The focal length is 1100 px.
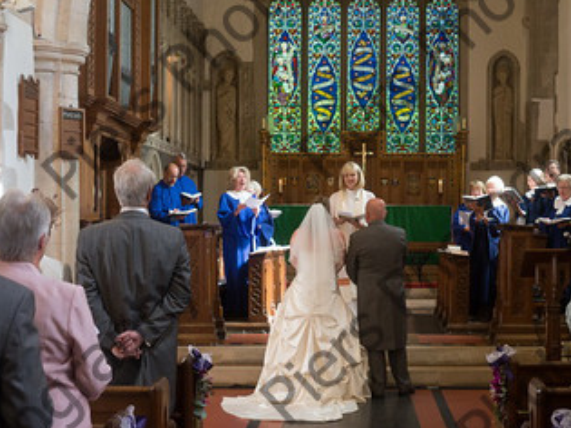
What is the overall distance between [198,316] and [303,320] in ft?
6.60

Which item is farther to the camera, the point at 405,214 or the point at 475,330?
the point at 405,214

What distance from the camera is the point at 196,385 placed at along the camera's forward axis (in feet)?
19.1

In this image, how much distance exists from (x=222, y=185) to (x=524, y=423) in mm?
16458

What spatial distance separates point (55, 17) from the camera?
36.4 feet

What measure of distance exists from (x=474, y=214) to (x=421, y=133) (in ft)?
31.6

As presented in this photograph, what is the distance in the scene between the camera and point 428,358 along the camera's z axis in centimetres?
1008

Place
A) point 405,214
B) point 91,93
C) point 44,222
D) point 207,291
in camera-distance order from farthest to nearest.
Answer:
point 405,214, point 91,93, point 207,291, point 44,222

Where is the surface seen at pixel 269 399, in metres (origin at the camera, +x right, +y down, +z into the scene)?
(-0.13, 1.46, 8.68)

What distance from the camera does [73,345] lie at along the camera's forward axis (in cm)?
342

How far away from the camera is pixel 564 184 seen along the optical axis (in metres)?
10.9

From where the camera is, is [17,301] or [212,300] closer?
[17,301]

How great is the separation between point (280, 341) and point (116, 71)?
6.39 m

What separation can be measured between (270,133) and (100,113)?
28.4 feet

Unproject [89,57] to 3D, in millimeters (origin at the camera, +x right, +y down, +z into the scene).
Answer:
(-2281, -1832, 13112)

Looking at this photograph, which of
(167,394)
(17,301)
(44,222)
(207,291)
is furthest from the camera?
(207,291)

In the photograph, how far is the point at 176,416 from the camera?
221 inches

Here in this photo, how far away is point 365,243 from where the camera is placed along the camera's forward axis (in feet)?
29.3

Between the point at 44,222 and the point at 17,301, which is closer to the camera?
the point at 17,301

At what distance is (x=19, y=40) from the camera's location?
407 inches

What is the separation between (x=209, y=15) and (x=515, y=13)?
598 centimetres

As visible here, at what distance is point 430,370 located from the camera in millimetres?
9801

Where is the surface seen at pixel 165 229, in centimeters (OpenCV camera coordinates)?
(-54, 7, 508)
